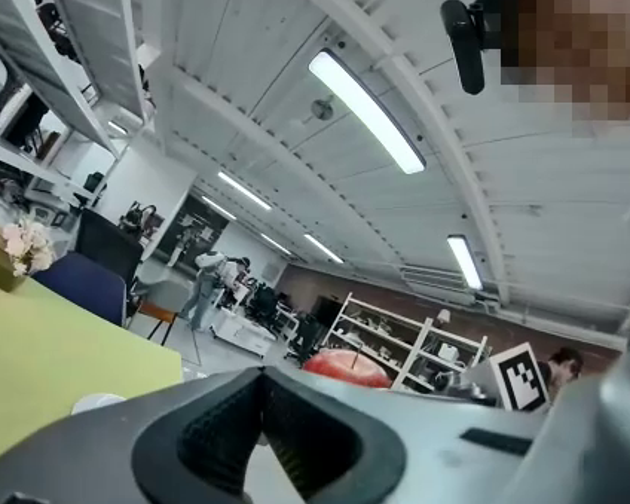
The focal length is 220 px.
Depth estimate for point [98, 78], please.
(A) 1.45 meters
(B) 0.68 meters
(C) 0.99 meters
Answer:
(C) 0.99 meters
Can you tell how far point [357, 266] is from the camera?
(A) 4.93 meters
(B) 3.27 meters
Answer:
(A) 4.93 meters
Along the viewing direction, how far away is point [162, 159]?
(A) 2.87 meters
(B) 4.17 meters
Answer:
(B) 4.17 meters
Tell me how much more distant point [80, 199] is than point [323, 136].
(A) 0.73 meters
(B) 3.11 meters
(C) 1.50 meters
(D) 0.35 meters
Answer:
(A) 0.73 meters
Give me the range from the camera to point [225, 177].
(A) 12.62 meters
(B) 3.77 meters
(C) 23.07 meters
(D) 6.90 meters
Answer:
(B) 3.77 meters
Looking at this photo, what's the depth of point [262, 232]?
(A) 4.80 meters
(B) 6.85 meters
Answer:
(A) 4.80 meters
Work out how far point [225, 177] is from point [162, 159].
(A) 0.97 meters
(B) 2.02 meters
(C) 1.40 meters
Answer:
(B) 2.02 meters
